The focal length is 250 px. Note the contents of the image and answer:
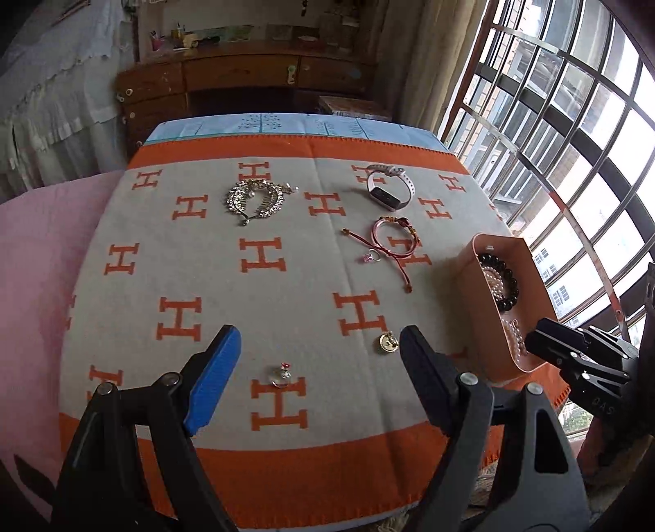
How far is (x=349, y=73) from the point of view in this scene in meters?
1.019

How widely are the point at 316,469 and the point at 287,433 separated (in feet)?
0.140

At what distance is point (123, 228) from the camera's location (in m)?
0.263

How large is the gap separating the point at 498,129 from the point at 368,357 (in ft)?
3.161

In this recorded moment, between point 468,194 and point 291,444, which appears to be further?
point 468,194

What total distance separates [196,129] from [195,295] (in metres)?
0.384

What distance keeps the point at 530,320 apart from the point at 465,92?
1.015 metres

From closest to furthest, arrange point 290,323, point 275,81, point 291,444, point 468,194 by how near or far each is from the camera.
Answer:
point 291,444 → point 290,323 → point 468,194 → point 275,81

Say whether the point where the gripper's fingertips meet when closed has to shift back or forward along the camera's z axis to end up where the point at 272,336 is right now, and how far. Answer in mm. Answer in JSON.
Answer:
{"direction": "forward", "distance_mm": 94}

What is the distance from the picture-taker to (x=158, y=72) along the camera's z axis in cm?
75.6

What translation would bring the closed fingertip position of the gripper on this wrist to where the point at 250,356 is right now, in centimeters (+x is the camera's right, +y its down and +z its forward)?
(-6.4, 5.6, 8.0)

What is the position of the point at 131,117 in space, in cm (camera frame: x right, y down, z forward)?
(-99.3, -73.2, 87.6)

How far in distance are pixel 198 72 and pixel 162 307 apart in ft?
3.897

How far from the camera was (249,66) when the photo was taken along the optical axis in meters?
0.894

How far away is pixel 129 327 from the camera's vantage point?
7.78 inches

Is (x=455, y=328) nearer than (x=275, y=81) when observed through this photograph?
Yes

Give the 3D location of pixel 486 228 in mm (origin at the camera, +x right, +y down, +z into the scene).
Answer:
(294, -51, 374)

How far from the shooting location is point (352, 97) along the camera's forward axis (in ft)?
3.713

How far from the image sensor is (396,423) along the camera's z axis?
0.620 ft

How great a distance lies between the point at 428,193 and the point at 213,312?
1.234 ft

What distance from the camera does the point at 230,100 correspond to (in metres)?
1.045

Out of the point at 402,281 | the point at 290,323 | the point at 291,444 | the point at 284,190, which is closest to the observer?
the point at 291,444

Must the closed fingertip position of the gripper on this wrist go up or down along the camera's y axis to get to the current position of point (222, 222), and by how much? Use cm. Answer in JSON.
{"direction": "up", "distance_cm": 7.9}

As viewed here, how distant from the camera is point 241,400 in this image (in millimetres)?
185

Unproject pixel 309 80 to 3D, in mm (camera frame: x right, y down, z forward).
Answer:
(-58, -879, 1020)

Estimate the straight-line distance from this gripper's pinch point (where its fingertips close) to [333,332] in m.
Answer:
0.113

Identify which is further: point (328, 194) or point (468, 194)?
point (468, 194)
